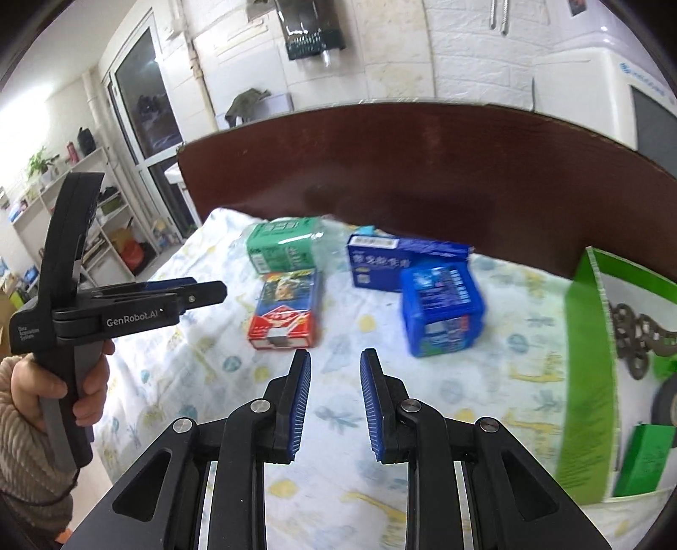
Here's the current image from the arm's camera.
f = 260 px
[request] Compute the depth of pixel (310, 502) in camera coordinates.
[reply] 13 centimeters
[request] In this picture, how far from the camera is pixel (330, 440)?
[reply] 16 centimeters
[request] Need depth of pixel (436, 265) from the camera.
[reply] 19 centimeters
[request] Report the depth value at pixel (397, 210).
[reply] 26 centimeters
